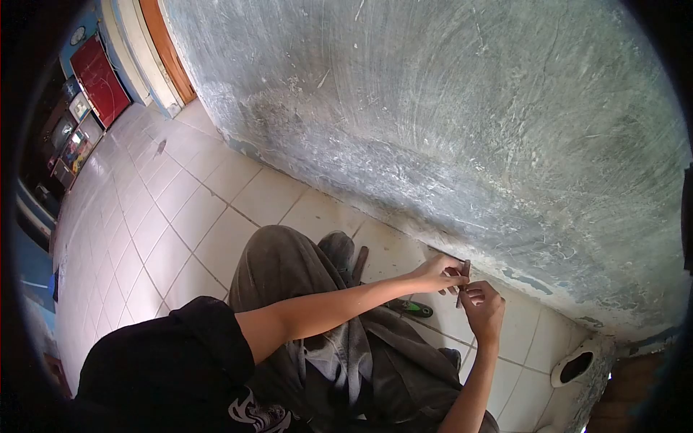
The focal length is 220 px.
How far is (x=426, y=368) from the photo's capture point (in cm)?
31.7

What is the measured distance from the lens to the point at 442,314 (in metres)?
0.481

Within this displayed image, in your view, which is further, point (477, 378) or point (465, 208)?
point (465, 208)

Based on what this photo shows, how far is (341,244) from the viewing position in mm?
456

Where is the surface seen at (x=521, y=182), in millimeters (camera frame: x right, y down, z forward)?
(238, -54, 257)

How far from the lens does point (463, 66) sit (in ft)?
0.600

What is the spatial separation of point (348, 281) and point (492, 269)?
14.58 inches

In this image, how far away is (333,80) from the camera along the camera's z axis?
0.978 feet

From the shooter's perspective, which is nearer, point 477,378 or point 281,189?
point 477,378

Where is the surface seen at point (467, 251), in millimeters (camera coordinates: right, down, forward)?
(264, 76, 486)

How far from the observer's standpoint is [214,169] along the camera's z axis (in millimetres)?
725

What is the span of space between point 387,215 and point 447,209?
7.22 inches

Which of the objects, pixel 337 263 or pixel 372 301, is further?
pixel 337 263

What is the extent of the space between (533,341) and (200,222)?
1.109m

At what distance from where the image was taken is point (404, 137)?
32.7cm

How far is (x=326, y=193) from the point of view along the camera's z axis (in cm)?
65.1

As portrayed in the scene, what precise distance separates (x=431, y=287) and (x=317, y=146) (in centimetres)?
37.3

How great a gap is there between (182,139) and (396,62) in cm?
119.5

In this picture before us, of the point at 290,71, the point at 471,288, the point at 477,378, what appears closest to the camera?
the point at 477,378

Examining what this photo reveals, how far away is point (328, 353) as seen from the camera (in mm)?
309

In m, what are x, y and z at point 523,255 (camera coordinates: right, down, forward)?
(0.357, 0.078, 0.380)

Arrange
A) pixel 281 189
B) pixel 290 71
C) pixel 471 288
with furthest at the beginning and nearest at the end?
pixel 281 189
pixel 471 288
pixel 290 71

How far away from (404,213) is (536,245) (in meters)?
0.309
